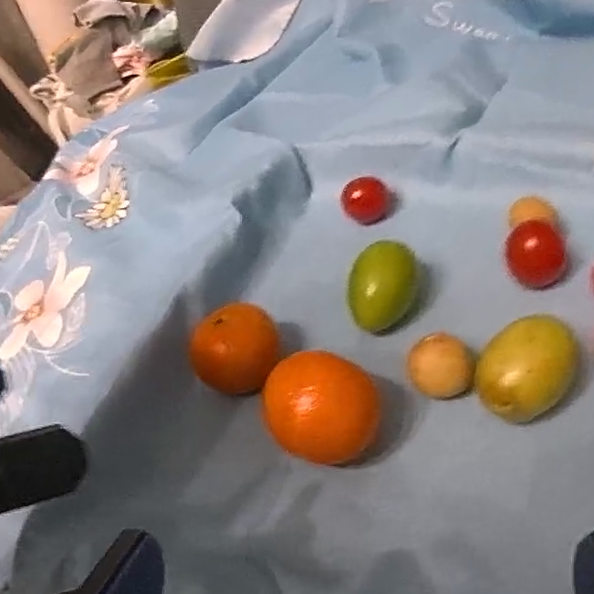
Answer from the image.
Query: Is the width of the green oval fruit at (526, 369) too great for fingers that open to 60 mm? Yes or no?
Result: No.
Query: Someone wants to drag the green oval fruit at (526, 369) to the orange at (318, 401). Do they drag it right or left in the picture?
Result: Left.
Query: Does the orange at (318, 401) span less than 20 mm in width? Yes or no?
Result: No.
